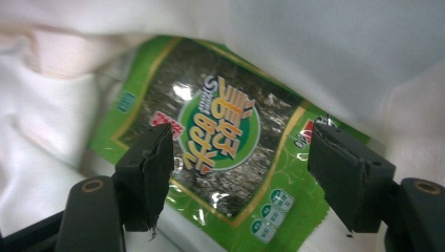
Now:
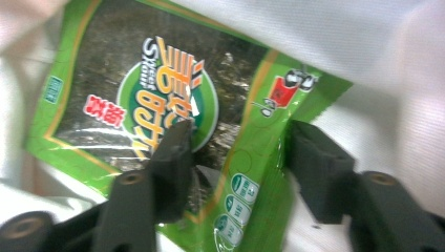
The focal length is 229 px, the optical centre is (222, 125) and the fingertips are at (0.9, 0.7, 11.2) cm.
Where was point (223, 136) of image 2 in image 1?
[261, 157]
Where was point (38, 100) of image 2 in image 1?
[110, 108]
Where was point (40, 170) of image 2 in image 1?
[96, 166]
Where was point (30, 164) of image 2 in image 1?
[90, 158]
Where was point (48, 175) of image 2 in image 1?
[102, 171]
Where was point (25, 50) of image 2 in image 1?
[107, 69]
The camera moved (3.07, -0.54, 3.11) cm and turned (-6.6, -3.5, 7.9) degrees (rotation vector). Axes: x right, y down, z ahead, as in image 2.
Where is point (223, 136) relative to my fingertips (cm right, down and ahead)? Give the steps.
In image 1: (261, 157)
Lens distortion: small
Corrected for the turn = (261, 157) rotated by (6.6, 3.5, -7.9) degrees = (277, 124)
Shift in x = 277 - 223 = 54 px
Pixels from centre = 277 - 222 = 55 px
Depth = (focal length × move right - pixels from centre × move ahead) / shift = (229 × 3.07 - 55 × 3.11) / 54 = (703.03 - 171.05) / 54 = 531.98 / 54 = 9.9 cm
Right of the camera = (x - centre x) × depth / focal length = (223 - 222) × 9.9 / 229 = 0.0 cm
Down from the camera = (y - centre y) × depth / focal length = (136 - 125) × 9.9 / 229 = 0.5 cm
From the fingertips = (right, down, depth) - fingertips = (0.0, 0.5, 9.9) - (0.9, 0.7, 11.2) = (-0.9, -0.2, -1.3) cm
Is that point where the fingertips would close? yes
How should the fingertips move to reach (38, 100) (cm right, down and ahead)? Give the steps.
In image 1: (110, 108)
Lens distortion: small
Corrected for the turn = (110, 108) rotated by (6.6, 3.5, -7.9) degrees = (123, 97)
Shift in x = 123 - 38 = 85 px
Pixels from centre = 123 - 222 = -99 px
Depth = (focal length × move right - pixels from centre × move ahead) / shift = (229 × 3.07 - (-99) × 3.11) / 85 = (703.03 - (-307.89)) / 85 = 1010.92 / 85 = 11.9 cm
Right of the camera = (x - centre x) × depth / focal length = (38 - 222) × 11.9 / 229 = -9.6 cm
Down from the camera = (y - centre y) × depth / focal length = (100 - 125) × 11.9 / 229 = -1.3 cm
From the fingertips = (right, down, depth) - fingertips = (-9.6, -1.3, 11.9) - (0.9, 0.7, 11.2) = (-10.5, -2.0, 0.7) cm
Is that point where the fingertips would close? no
